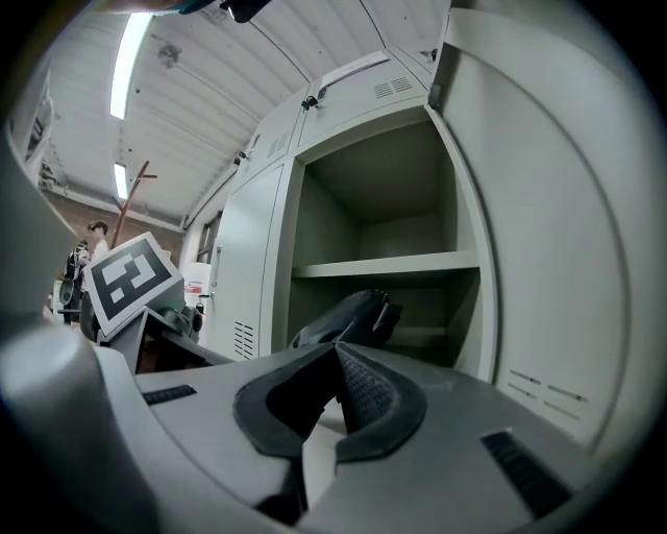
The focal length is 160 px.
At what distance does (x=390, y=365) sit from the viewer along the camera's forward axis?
7.1 cm

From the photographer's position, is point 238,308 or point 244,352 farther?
point 238,308

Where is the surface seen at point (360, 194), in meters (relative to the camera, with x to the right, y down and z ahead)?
(0.072, -0.202, 0.424)

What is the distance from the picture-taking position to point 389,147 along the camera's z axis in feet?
0.842

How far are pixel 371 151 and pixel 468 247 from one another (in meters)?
0.250

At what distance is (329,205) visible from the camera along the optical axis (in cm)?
42.1

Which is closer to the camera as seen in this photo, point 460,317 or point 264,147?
point 460,317

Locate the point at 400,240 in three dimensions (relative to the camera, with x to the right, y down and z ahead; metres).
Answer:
(0.236, -0.089, 0.535)

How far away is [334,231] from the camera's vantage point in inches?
17.12

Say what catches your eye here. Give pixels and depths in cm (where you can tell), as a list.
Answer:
- umbrella [350, 315]: 15.0 cm
- locker door [563, 229]

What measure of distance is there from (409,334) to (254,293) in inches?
18.62

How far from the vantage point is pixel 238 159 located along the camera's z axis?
398 millimetres

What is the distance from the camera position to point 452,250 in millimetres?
298

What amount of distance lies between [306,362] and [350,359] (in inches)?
1.06

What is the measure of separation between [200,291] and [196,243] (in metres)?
2.811

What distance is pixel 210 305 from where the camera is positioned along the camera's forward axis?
34.6cm

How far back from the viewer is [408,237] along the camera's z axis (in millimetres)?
523

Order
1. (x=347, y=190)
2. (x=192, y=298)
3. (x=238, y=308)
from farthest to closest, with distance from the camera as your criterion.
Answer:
1. (x=192, y=298)
2. (x=347, y=190)
3. (x=238, y=308)
